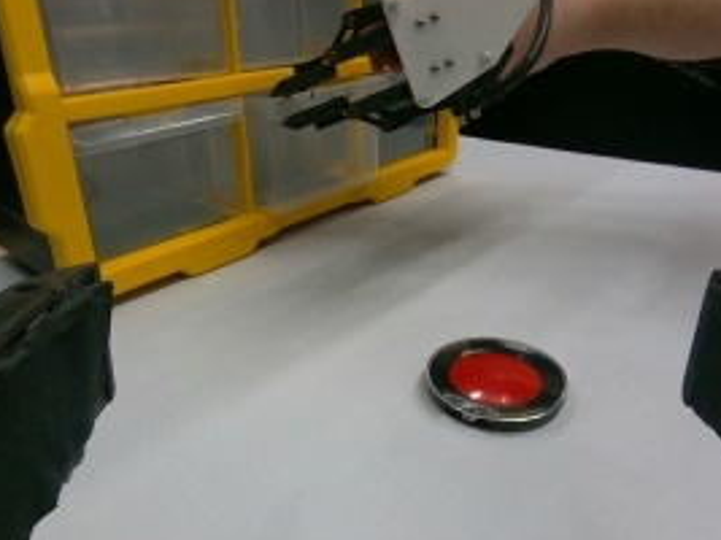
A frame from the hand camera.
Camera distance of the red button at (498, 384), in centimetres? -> 25.6
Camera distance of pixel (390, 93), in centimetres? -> 34.2
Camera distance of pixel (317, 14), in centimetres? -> 42.0
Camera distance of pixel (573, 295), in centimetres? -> 35.0
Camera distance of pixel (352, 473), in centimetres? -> 22.0
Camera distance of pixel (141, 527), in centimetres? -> 19.7
